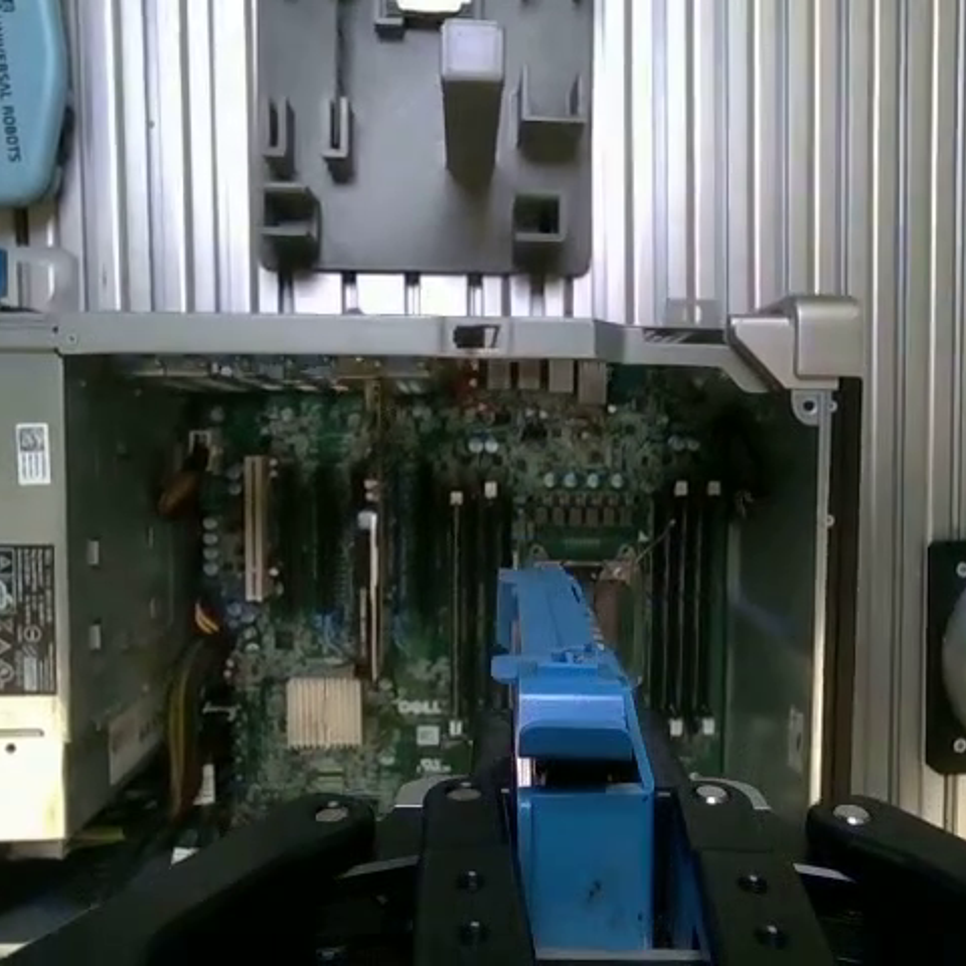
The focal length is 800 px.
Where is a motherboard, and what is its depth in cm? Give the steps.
Location: (329, 584)
Opposite edges: (201, 591), (725, 551)
Apparent size = √((725 − 201)² + (591 − 551)²) = 526 px
True size ≈ 32.3 cm
Depth = focal length × true size ÷ apparent size = 800 × 32.3 ÷ 526 = 49.1 cm
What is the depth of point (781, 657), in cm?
41.0
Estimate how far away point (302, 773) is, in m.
0.493
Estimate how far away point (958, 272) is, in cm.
51.7
